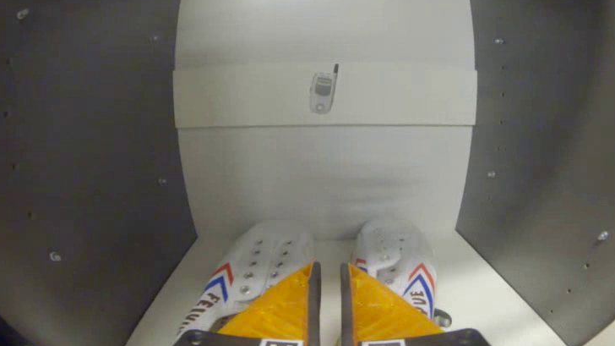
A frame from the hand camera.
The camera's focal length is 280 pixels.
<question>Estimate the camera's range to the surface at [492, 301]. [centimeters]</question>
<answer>Maybe 18.7 cm.</answer>
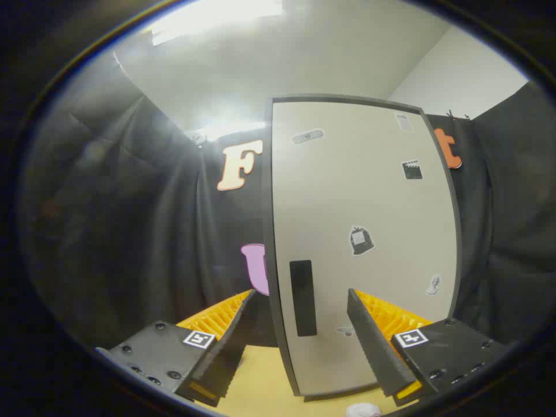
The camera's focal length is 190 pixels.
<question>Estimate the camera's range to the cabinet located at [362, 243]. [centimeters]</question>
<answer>Maybe 24.2 cm.</answer>
